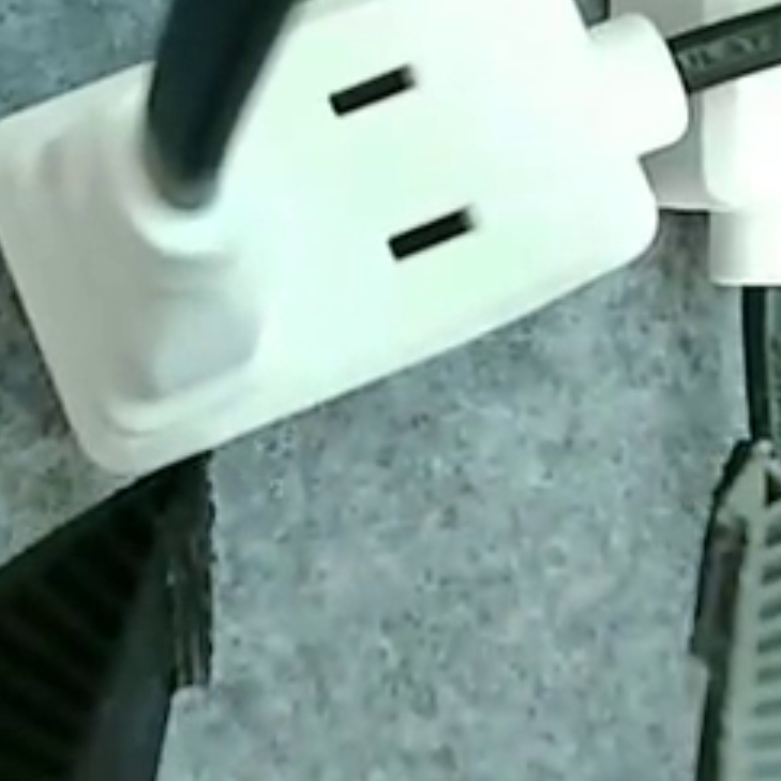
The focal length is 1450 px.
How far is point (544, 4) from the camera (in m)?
0.117
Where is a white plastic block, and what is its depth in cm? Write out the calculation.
Location: (435, 175)
Edges: (30, 313), (669, 61)
Span in pixels = √((669 − 30)² + (313 − 61)²) = 687 px
Physical span ≈ 5.7 cm
Distance from the camera = focal length × physical span / span in pixels = 1450 × 5.7 / 687 = 12.0 cm
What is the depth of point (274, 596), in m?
0.137
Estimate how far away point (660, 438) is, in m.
0.150
